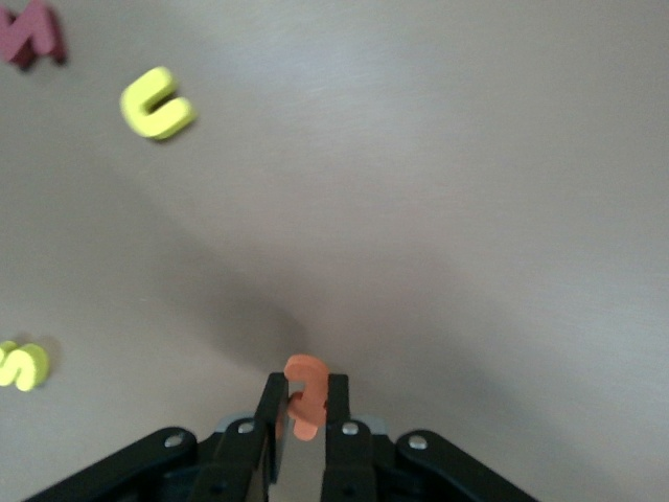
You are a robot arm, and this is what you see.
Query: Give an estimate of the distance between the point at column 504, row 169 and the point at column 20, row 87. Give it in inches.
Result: 8.4 inches.
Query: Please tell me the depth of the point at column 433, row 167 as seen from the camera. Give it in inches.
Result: 6.8 inches.
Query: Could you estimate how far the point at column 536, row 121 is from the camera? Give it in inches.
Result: 6.6 inches.
